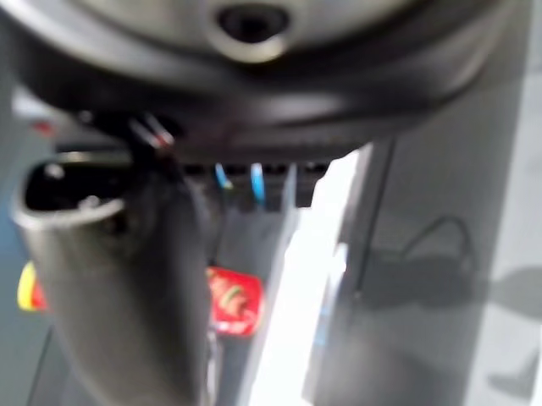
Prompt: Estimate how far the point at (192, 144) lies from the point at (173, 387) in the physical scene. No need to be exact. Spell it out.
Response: Seven centimetres.

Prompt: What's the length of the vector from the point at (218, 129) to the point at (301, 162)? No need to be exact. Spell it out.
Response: Three centimetres.

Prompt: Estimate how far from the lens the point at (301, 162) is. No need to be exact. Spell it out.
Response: Eight centimetres.

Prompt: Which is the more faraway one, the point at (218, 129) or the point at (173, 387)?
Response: The point at (173, 387).

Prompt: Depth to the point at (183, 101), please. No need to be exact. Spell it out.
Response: Five centimetres.

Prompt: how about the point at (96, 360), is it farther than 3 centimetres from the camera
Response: Yes.

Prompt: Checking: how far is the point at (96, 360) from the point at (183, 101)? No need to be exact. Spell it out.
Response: Seven centimetres.

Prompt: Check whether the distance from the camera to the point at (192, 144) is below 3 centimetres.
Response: No.

